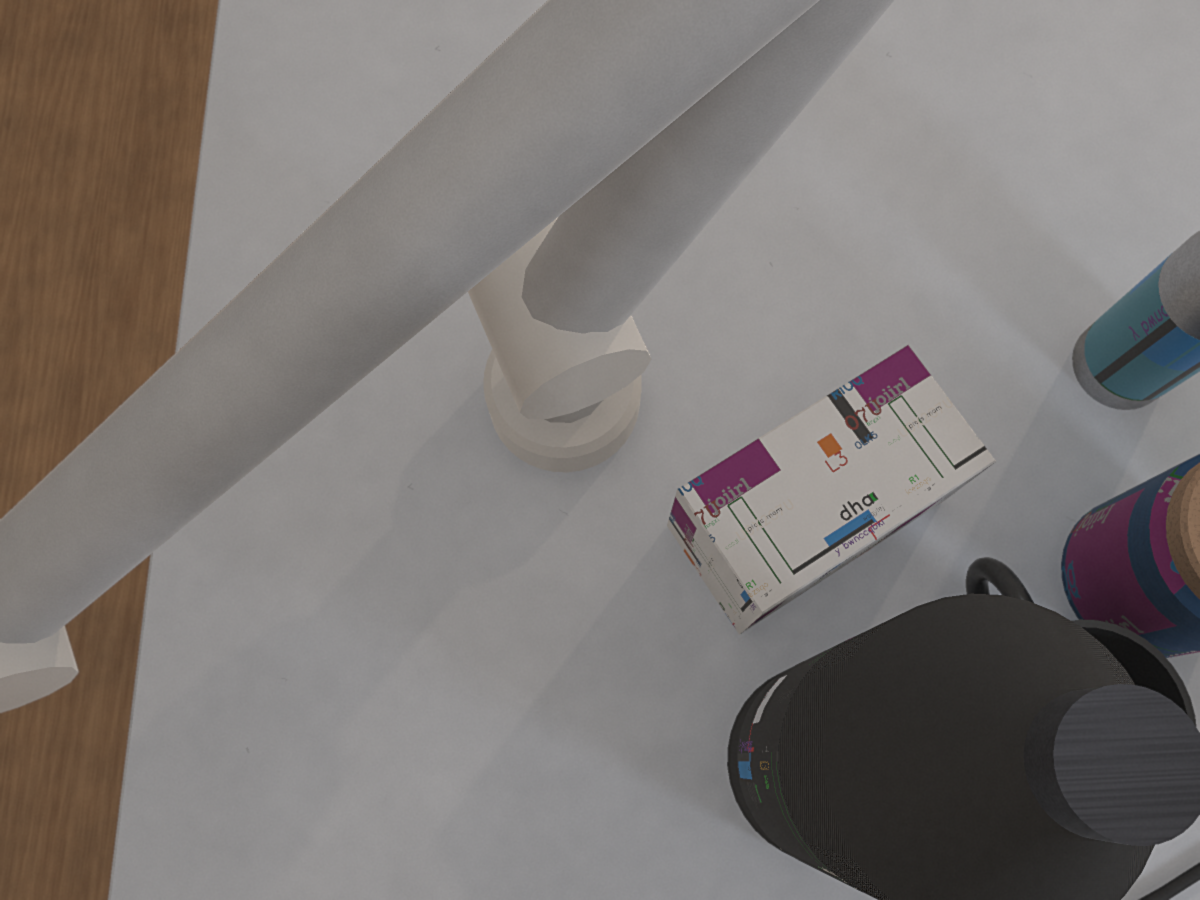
Input: Is the bottle at <967, 759> further away from the camera than the box at <824, 488>?
Output: no
Input: which is nearer, pixel <783, 596> or pixel <686, 208>
Output: pixel <686, 208>
Input: So is pixel <362, 353> further from the camera than 30 in, would you say?
Output: no
Input: Tell me the distance between the bottle at <967, 759> and the box at <824, 488>.
Output: 8.9 in
Input: how far away is pixel <621, 451> from the camera in this shot
Output: 21.9 in
